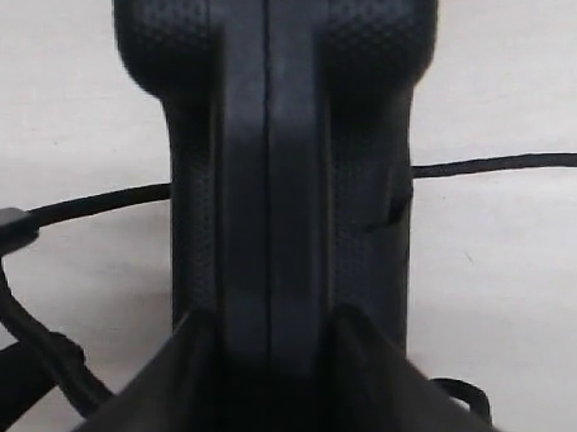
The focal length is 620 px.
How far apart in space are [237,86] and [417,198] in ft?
0.737

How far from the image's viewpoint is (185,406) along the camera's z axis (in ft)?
0.267

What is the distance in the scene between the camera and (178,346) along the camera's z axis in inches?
3.84

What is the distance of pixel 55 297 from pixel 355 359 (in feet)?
0.874

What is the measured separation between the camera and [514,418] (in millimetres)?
321

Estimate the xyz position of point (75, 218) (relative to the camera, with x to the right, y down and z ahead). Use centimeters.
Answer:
(-11.2, 0.1, 32.3)

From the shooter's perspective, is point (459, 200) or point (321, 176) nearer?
point (321, 176)

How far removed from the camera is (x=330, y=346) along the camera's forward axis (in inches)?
4.30

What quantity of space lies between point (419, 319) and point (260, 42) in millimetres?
240

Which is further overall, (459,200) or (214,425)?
(459,200)

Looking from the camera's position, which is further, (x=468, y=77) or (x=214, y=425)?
(x=468, y=77)

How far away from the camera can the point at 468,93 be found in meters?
0.315

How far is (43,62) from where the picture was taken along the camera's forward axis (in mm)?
320

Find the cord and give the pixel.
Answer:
(531,161)

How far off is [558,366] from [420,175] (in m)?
0.115

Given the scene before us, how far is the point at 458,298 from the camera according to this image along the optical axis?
0.319m

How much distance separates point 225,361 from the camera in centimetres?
10.7

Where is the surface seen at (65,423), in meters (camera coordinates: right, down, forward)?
(-0.119, 0.110, 0.329)
